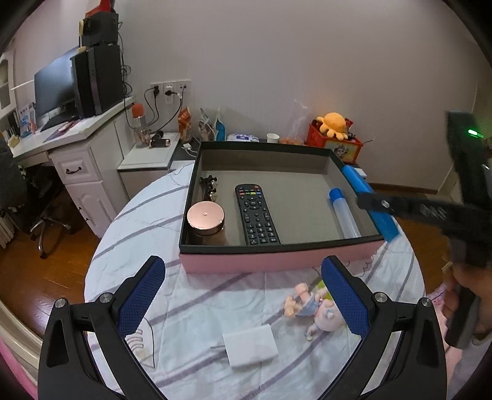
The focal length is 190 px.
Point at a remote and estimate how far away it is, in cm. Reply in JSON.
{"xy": [260, 232], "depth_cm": 24.9}
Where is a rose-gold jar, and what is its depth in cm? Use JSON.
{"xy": [205, 218], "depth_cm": 21.4}
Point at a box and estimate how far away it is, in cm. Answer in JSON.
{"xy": [296, 178], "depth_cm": 37.1}
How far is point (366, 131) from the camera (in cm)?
115.9
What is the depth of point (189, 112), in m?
1.022
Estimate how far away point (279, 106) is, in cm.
104.0
